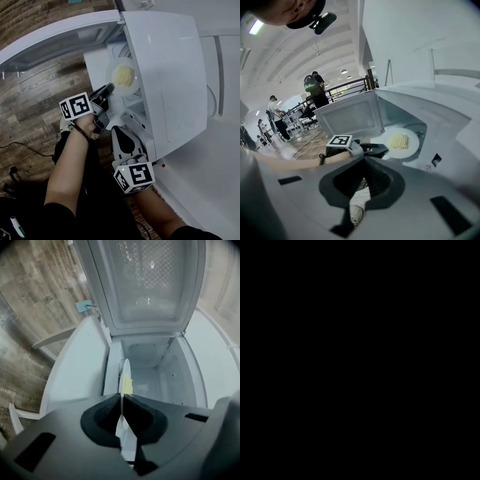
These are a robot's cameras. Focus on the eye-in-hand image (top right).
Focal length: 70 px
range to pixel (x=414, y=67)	340 millimeters
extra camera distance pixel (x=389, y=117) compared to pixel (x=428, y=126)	286 millimeters
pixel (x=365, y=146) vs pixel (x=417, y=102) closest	pixel (x=417, y=102)
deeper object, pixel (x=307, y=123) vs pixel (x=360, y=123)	pixel (x=307, y=123)
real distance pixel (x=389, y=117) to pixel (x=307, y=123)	3149 millimeters
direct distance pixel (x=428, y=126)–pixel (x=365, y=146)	179 millimeters
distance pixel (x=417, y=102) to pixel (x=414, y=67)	526 millimeters
